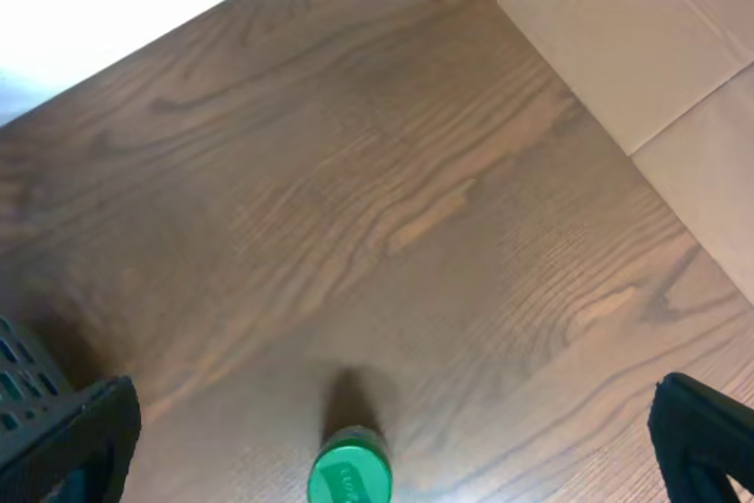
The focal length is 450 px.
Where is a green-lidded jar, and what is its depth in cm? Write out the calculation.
Pixel: (349, 479)
Edges: (314, 464), (388, 464)
Apparent span = 388 − 314 = 74 px
True span ≈ 5.7 cm
Depth = focal length × true span ÷ apparent span = 450 × 5.7 ÷ 74 = 34.7 cm
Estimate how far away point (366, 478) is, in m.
0.349
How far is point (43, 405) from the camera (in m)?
0.355
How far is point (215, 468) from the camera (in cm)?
42.3
